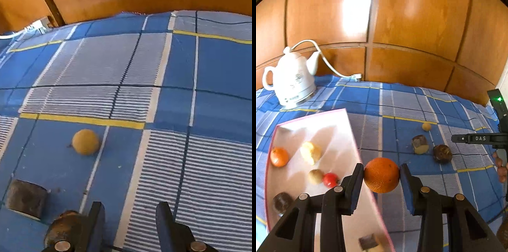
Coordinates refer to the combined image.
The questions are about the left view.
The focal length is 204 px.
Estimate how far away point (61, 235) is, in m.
0.133
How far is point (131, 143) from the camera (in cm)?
18.2
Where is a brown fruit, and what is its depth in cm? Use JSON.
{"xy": [64, 226], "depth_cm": 13.7}
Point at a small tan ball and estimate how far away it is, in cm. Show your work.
Pixel: (85, 142)
Edges: (76, 132), (96, 152)
Span in pixels = √((96 - 76)² + (152 - 132)²) = 28 px
True span ≈ 2.5 cm
Distance = focal length · true span / span in pixels = 204 · 2.5 / 28 = 18.2 cm
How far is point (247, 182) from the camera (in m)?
0.144
